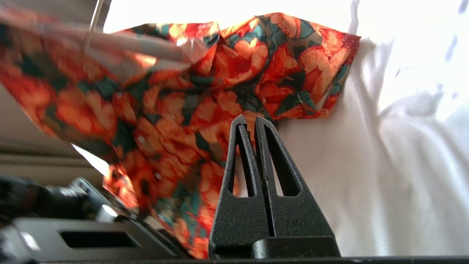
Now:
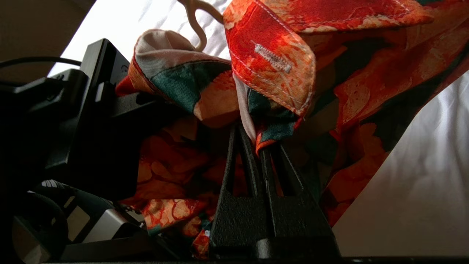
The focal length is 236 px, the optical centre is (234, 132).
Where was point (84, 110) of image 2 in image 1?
out of view
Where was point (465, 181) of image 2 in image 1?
[366, 101]
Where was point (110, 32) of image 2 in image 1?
hidden
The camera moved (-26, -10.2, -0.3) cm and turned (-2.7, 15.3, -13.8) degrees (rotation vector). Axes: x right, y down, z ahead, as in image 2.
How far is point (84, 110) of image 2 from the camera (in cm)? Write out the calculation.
In image 1: out of view, so can't triangulate
Depth by eye ≈ 13.9 cm
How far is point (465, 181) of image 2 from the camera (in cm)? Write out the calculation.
In image 1: (366, 101)
Lens distortion: small
Corrected for the turn = (366, 101) rotated by (2.7, -15.3, 13.8) degrees = (298, 116)
Shift in x = 298 − 465 = -167 px
Pixels from centre = 298 − 234 = 64 px
Depth = (focal length × move right − pixels from centre × move ahead) / shift = (236 × (-26) − 64 × (-0.3)) / (-167) = (-6136 − (-19.2)) / (-167) = -6116.8 / (-167) = 36.6 cm
